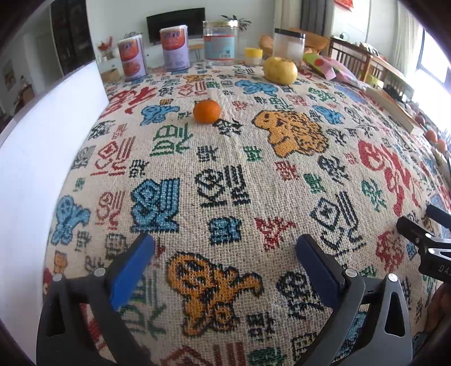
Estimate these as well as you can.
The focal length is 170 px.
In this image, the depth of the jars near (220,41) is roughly 30 cm.
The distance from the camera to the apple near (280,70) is 25 cm.
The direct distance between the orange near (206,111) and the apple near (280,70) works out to 19 cm.
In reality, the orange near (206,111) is 3 cm wide.
